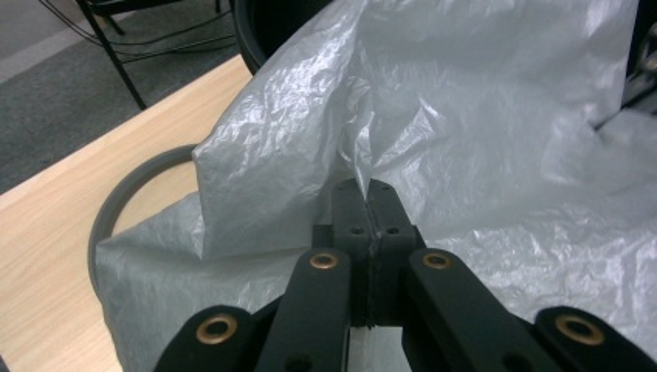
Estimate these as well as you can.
Question: Depth estimate for the spot at pixel (214, 53), please.
Answer: 1432 millimeters or so.

Question: what depth is the spot at pixel (99, 126) at
Answer: Roughly 1233 millimeters from the viewpoint.

Question: Is it the case that the spot at pixel (230, 161) lies farther from the camera than the spot at pixel (65, 72)?
Answer: No.

Question: Which object, the spot at pixel (59, 222) or the spot at pixel (310, 67), has more distance to the camera?
Answer: That's the spot at pixel (59, 222).

